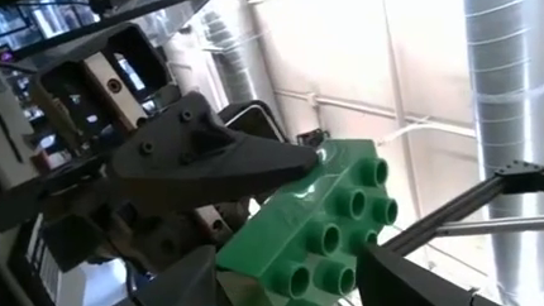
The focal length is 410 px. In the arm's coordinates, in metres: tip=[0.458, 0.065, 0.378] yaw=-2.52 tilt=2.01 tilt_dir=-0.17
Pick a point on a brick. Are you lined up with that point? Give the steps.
Brick: at (327, 232)
Going straight down, the gripper lands at: (285, 256)
Gap right in the picture ≈ 0.000 m
Gap up in the picture ≈ 0.004 m
Picture right, in the arm's axes = (cos(yaw), sin(yaw)) = (cos(-2.52), sin(-2.52)) = (-0.813, -0.582)
Picture up, in the arm's axes = (-sin(yaw), cos(yaw)) = (0.582, -0.813)
Move = gap right · picture right + gap up · picture up = 0.000 · (-0.813, -0.582) + 0.004 · (0.582, -0.813) = (0.002, -0.003) m
Goal = tip + move = (0.458, 0.065) + (0.002, -0.003) = (0.460, 0.062) m
Distance to move = √(0.002² + (-0.003)²) = 0.004 m
Lined up (within 0.02 m)? 0.004 < 0.02, so yes
